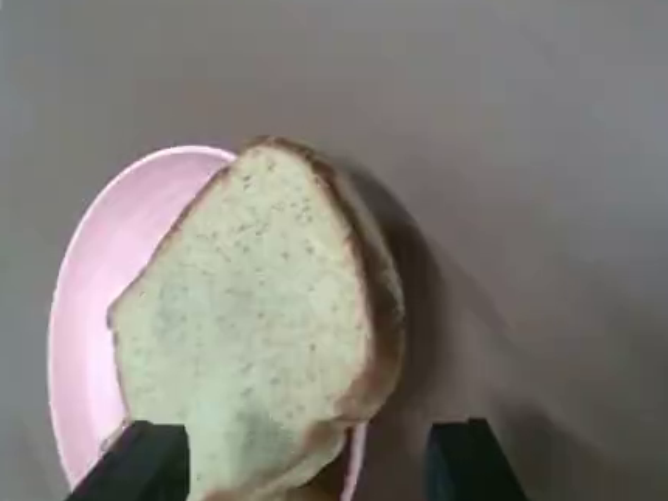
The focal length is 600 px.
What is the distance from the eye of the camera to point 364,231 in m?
0.185

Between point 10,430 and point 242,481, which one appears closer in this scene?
point 242,481

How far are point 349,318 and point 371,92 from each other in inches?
4.18

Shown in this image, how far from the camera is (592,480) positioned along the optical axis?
0.605ft

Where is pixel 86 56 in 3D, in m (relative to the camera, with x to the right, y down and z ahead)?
(-0.147, -0.115, 0.360)

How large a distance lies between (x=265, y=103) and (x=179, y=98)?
0.061 meters

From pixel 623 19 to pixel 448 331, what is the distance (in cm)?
11.7

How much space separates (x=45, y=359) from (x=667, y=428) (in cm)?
34.1

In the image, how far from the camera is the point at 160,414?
23.3cm

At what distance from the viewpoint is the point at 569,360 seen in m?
0.190

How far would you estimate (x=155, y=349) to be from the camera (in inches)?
9.54

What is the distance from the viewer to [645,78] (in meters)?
0.181

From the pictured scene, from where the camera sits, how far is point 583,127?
0.191 metres

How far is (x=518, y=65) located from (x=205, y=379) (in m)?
0.156

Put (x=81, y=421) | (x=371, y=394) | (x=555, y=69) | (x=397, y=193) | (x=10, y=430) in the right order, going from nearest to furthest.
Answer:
1. (x=371, y=394)
2. (x=555, y=69)
3. (x=397, y=193)
4. (x=81, y=421)
5. (x=10, y=430)

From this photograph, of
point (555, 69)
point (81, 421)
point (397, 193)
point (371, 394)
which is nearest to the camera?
point (371, 394)

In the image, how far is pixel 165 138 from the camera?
314mm

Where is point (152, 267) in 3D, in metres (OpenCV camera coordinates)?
(-0.075, 0.007, 0.249)

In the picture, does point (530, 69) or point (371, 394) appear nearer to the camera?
point (371, 394)

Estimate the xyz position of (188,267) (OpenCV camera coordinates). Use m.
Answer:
(-0.056, 0.007, 0.231)

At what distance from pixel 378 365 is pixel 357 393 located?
0.034 ft

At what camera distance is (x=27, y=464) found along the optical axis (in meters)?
0.379

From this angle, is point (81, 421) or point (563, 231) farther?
point (81, 421)
